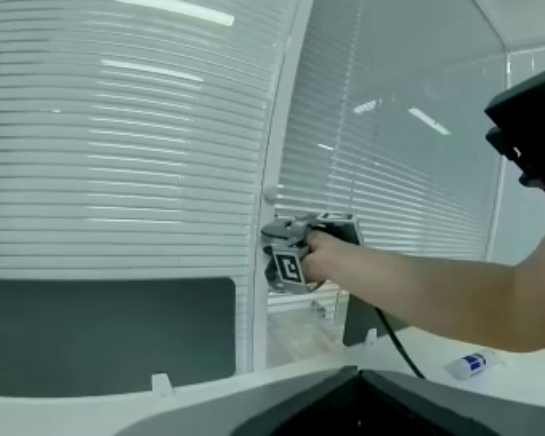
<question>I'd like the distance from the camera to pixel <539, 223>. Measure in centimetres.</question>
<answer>69.1</answer>
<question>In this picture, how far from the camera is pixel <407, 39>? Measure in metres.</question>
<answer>0.632</answer>
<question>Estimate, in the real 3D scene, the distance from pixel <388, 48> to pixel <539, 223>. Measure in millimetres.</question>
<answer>1052</answer>
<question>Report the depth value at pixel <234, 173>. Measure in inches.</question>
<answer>21.0</answer>
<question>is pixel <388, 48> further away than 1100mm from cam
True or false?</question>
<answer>false</answer>
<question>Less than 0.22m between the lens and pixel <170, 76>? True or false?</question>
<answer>false</answer>
